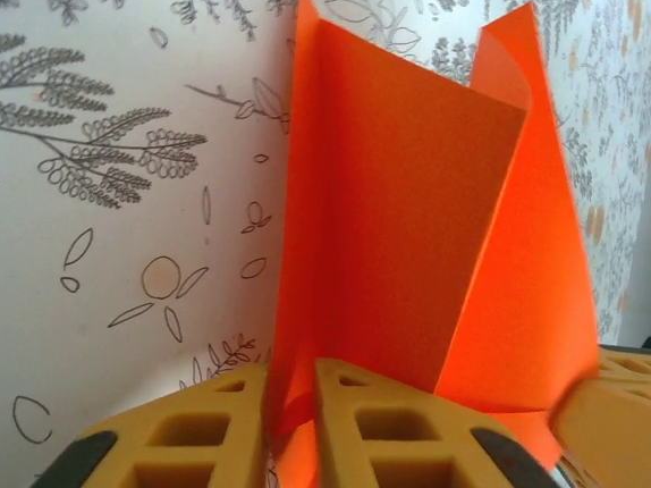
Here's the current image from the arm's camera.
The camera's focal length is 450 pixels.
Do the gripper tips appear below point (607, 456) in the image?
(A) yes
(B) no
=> B
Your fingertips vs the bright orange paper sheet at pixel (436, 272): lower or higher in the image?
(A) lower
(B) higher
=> A
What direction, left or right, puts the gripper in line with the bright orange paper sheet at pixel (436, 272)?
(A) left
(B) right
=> B
